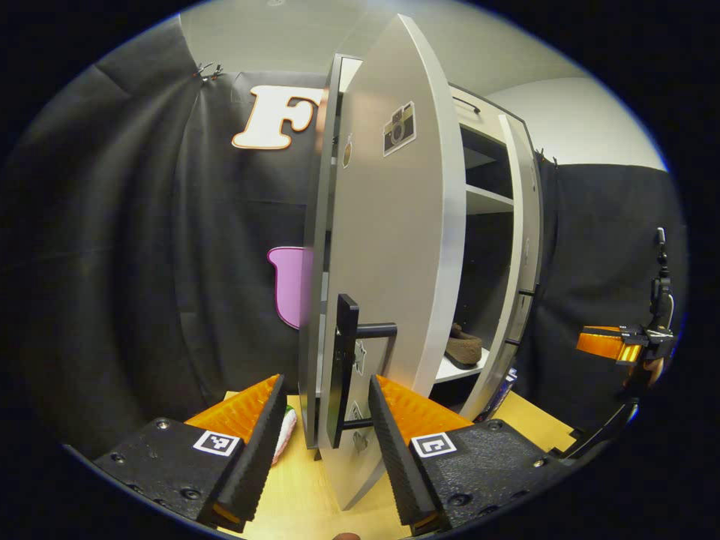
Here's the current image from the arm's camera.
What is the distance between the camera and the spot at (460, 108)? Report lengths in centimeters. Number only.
42.5
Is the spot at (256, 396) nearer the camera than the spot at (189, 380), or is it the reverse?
spot at (256, 396)
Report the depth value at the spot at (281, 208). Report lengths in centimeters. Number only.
68.2
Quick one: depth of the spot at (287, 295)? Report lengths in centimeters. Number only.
71.5
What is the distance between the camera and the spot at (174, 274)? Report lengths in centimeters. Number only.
56.3
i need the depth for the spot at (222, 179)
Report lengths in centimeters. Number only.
60.5
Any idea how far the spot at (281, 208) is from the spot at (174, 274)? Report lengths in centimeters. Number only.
40.9
